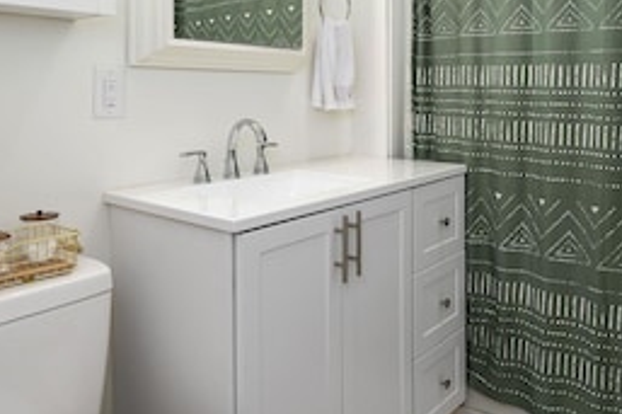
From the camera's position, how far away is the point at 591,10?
1493 millimetres

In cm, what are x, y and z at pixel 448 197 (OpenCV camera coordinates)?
(46, -5, 180)

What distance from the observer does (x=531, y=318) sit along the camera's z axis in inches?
71.9

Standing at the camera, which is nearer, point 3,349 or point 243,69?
point 3,349

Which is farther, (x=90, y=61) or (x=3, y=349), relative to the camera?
(x=90, y=61)

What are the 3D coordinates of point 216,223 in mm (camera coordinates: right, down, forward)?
(-177, 17, 1152)

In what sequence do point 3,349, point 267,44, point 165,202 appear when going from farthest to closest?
point 267,44, point 165,202, point 3,349

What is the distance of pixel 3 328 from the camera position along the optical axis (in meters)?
1.11

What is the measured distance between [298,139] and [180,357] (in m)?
0.86

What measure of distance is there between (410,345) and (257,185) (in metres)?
0.64

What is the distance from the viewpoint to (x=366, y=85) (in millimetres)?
2010

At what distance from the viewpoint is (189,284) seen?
49.5 inches

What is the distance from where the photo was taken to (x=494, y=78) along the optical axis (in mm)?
1751

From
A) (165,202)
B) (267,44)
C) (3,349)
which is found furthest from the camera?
(267,44)

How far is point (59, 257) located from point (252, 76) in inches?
31.1

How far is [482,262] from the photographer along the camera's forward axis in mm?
1913

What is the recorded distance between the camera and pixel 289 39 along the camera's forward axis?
1.74 metres

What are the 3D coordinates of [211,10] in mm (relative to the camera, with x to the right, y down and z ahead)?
(-268, -559, 1507)

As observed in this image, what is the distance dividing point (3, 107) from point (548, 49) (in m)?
1.47

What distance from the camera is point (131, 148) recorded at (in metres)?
1.49

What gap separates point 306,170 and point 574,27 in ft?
3.11

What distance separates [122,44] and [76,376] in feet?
2.49

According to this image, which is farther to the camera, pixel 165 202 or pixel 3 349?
pixel 165 202
